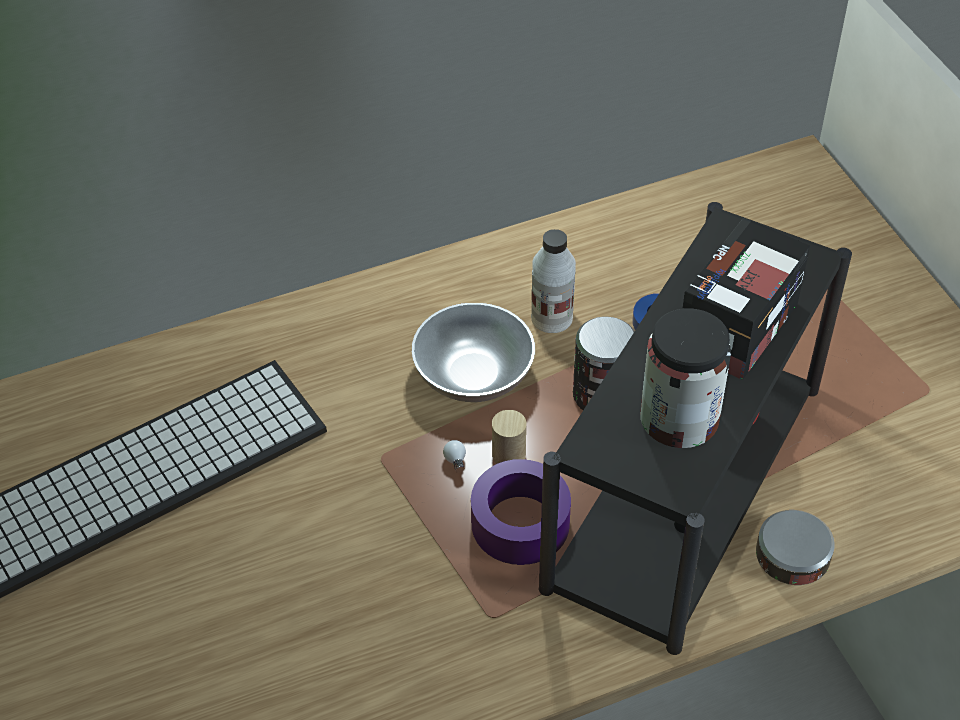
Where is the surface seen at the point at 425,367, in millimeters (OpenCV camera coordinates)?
(-68, 9, 1949)

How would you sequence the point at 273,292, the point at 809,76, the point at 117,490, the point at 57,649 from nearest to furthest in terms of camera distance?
the point at 57,649
the point at 117,490
the point at 273,292
the point at 809,76

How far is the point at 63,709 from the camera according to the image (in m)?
1.669

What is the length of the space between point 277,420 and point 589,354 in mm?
391

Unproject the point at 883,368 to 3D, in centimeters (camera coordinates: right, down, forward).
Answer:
(50.9, 1.1, 196.8)

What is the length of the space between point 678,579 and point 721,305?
284 millimetres

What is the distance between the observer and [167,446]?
6.161ft

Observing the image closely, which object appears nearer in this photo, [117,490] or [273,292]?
[117,490]

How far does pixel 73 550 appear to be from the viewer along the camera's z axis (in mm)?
1785

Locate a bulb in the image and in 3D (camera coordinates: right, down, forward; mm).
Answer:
(455, 454), at (-29, 113, 1857)

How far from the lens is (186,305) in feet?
10.961

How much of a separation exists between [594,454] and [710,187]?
0.729 m

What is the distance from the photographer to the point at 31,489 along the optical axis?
183.8 cm

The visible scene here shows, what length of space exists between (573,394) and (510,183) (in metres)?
1.709

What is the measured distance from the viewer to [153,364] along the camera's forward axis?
1.985 m

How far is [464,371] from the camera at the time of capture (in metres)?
1.965

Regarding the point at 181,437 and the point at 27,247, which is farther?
the point at 27,247

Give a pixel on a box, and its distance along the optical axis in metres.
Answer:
[750, 288], 1.600 metres

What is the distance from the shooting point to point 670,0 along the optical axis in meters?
4.023
